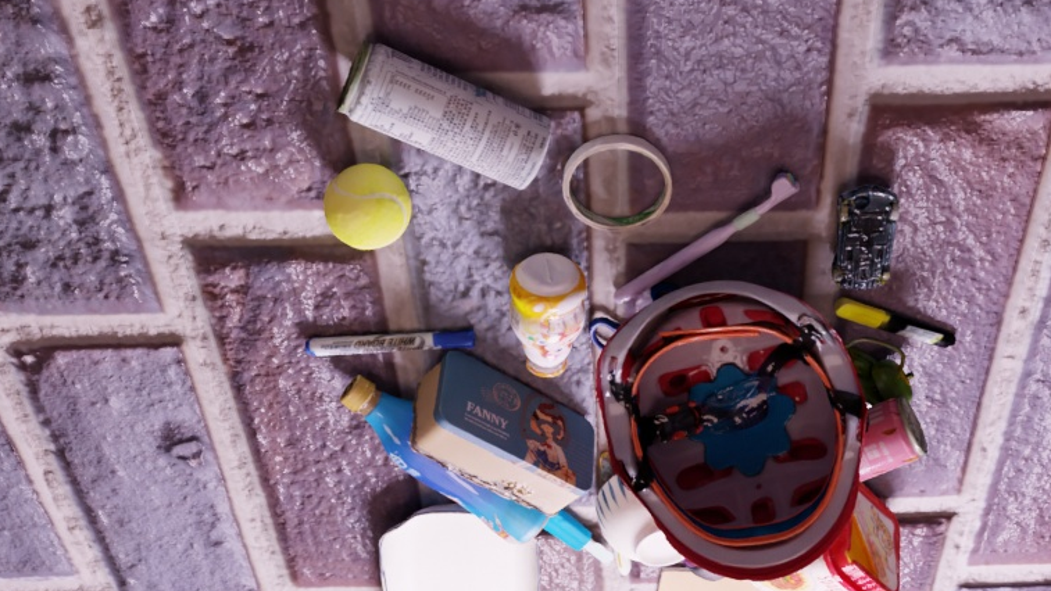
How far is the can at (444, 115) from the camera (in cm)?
92.4
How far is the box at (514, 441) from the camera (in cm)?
113.8
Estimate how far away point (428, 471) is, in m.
1.14
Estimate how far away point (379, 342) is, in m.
1.10
